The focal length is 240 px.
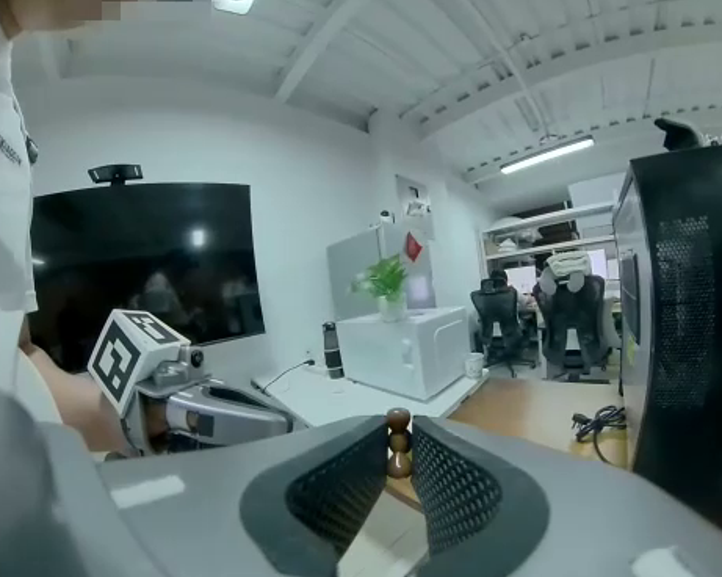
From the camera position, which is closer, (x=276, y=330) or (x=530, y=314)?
(x=276, y=330)

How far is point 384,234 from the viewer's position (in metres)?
1.350

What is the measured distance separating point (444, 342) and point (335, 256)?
110.0 centimetres

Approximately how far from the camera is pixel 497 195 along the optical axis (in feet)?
11.398

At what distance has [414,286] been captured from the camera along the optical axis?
1.496m

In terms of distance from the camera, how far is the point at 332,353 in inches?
40.72

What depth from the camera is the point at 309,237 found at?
5.391 ft

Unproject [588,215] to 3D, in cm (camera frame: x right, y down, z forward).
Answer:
(299.9, -106.3, 226.2)

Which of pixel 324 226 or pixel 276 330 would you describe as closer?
pixel 276 330

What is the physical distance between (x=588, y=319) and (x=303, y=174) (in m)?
2.261

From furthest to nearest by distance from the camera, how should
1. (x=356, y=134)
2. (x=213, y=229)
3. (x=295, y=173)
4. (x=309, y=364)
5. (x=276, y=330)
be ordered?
1. (x=356, y=134)
2. (x=295, y=173)
3. (x=276, y=330)
4. (x=309, y=364)
5. (x=213, y=229)

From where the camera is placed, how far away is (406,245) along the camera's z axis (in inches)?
57.72

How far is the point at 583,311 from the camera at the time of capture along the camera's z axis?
1.163m

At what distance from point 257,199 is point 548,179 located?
401.1 cm

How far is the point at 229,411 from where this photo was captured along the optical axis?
0.171 m

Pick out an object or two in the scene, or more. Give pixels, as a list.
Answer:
- spoon (397, 442)

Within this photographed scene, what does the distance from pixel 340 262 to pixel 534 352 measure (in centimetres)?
256.2

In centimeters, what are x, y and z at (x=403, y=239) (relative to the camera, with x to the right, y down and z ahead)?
(25.9, -31.2, 145.4)
